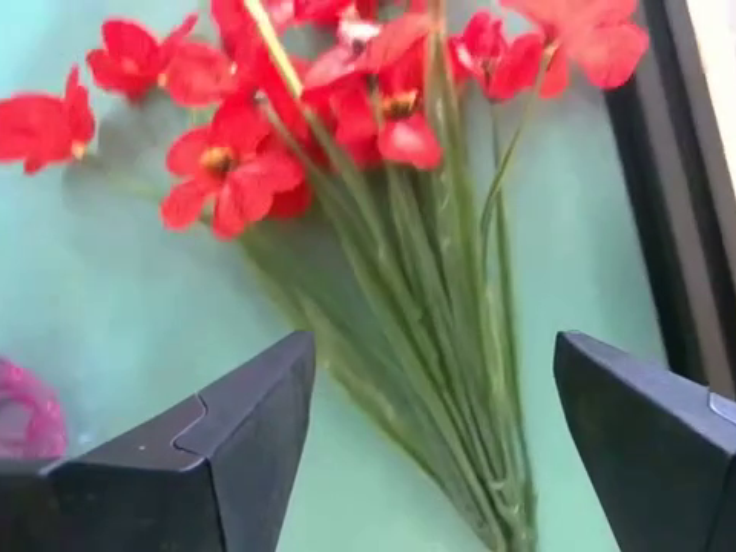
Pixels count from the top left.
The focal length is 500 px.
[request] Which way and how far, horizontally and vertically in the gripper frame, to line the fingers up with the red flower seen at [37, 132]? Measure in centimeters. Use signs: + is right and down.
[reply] (-10.6, -4.4)
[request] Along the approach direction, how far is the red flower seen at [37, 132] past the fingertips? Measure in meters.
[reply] 0.038
